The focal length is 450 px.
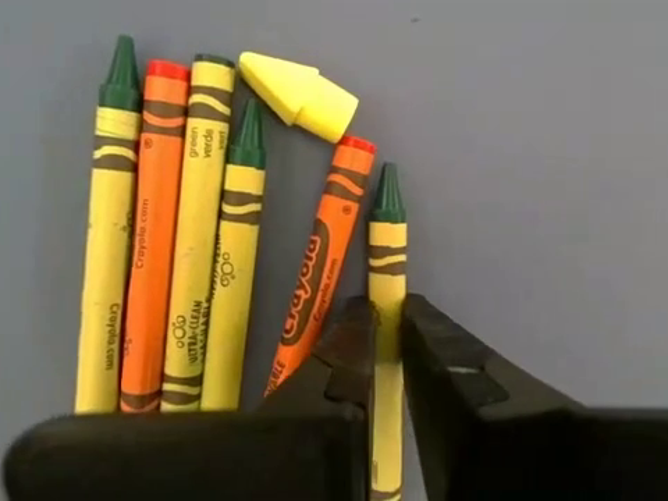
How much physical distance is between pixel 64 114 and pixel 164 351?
0.052 meters

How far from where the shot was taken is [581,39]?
0.343 ft

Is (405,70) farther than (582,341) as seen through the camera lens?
No

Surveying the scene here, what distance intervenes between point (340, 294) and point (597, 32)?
8.7cm

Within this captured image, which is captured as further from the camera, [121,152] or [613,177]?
[613,177]

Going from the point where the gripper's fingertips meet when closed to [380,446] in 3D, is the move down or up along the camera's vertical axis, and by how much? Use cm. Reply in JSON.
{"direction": "down", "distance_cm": 2.8}

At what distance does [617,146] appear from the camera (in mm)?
111

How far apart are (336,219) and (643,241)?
0.084m

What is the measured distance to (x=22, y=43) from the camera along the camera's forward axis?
0.087 meters

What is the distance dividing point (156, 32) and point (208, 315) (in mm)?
58

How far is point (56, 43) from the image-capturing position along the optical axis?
8.8 cm

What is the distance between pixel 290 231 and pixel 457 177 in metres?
0.041

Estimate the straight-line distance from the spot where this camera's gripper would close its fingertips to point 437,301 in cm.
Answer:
1.4

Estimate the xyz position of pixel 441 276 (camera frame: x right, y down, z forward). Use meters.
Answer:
(0.026, 0.006, 0.109)

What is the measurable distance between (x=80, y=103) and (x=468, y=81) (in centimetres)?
8.2

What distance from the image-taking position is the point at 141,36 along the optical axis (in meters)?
0.090

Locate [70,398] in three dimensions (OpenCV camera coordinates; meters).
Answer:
(-0.058, 0.033, 0.100)

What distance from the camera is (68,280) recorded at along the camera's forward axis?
0.096m

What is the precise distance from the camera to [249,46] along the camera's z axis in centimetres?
9.3

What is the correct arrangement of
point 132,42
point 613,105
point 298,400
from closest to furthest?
point 298,400 → point 132,42 → point 613,105

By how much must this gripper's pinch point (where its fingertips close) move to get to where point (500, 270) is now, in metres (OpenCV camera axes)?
(0.029, -0.013, 0.003)

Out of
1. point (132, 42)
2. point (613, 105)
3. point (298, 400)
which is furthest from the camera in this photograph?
point (613, 105)

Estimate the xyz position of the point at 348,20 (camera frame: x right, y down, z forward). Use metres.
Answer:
(0.003, -0.049, 0.095)

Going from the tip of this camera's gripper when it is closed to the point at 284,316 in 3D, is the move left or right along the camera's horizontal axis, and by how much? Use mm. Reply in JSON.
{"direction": "left", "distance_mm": 24}

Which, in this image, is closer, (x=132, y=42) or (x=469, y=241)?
(x=132, y=42)

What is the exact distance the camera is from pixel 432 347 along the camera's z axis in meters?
0.078

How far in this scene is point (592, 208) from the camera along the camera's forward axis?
11.3cm
